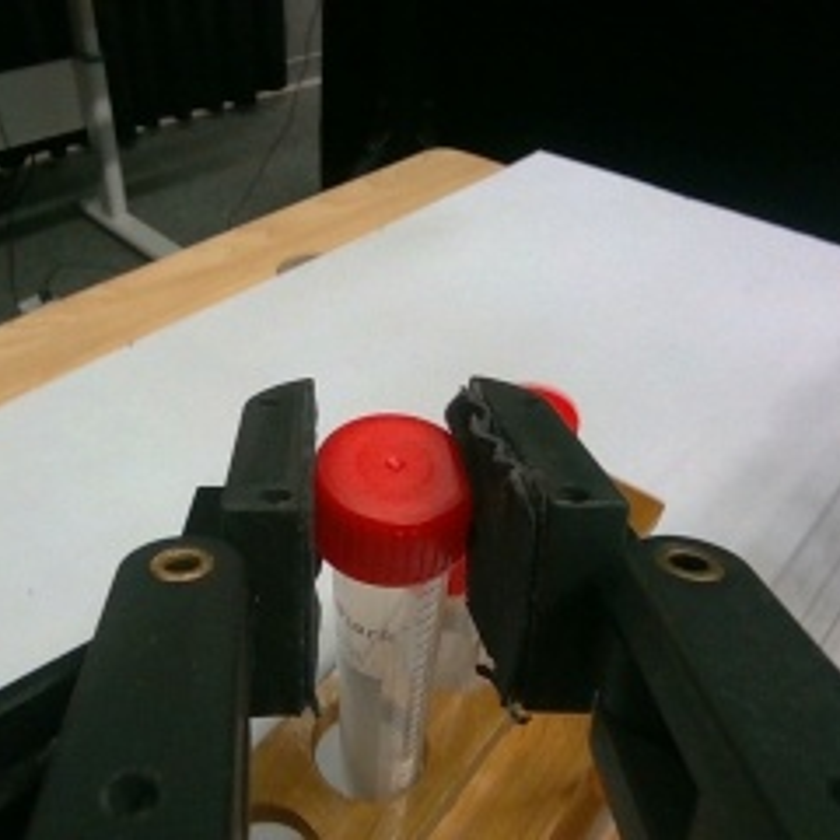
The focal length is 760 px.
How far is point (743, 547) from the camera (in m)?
0.302
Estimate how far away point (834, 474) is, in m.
0.335
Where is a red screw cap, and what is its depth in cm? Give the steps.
Pixel: (393, 509)
Endpoints: (392, 414), (392, 586)
Size in pixels = 586 - 414 = 172 px
True size ~ 2.0 cm
Distance from the camera = focal length * true size / size in pixels = 760 * 2.0 / 172 = 8.8 cm
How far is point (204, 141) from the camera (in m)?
2.315
